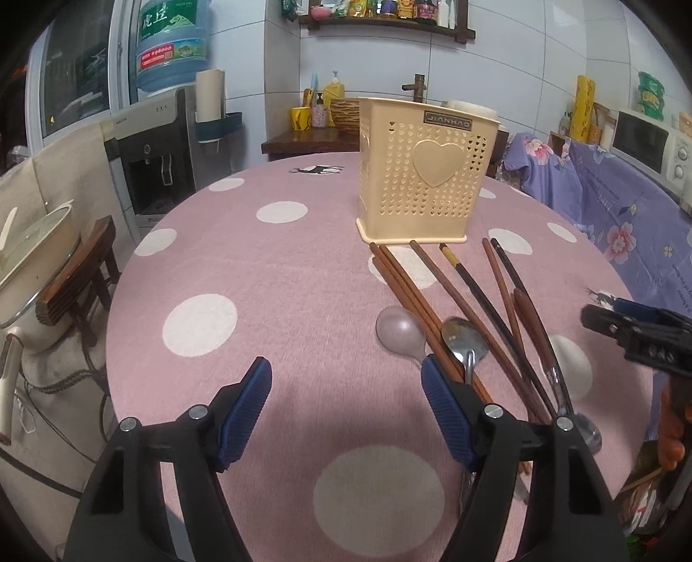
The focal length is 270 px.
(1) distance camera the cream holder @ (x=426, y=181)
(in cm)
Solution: Maybe 24.1 cm.
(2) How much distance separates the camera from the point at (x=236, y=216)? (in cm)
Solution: Approximately 33.6 cm.
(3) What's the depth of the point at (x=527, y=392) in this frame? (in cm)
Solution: It's about 14.8 cm away.
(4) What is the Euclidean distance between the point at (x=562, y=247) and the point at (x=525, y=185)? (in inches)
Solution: Roughly 20.2 in.
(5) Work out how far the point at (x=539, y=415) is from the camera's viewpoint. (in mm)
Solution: 133 mm from the camera.
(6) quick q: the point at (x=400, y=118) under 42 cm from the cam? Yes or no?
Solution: Yes
